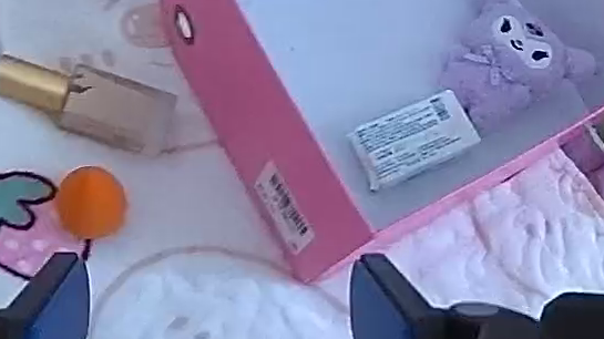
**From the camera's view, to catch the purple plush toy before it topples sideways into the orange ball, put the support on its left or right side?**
left

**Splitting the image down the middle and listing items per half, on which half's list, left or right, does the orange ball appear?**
left

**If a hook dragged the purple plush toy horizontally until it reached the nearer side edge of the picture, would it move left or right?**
right

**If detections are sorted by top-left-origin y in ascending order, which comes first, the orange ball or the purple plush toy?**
the purple plush toy

